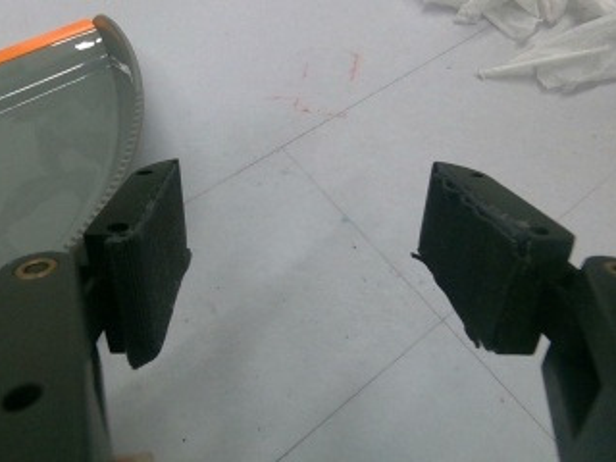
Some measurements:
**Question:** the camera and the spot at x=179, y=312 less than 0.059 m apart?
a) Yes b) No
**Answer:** b

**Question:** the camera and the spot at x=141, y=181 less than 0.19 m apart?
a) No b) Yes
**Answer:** b

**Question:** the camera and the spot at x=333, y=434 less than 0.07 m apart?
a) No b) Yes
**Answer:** a

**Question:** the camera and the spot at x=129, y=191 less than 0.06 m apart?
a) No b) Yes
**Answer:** a

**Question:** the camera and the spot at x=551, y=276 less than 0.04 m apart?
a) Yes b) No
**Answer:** b

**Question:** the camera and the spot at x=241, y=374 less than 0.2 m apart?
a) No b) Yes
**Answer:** b

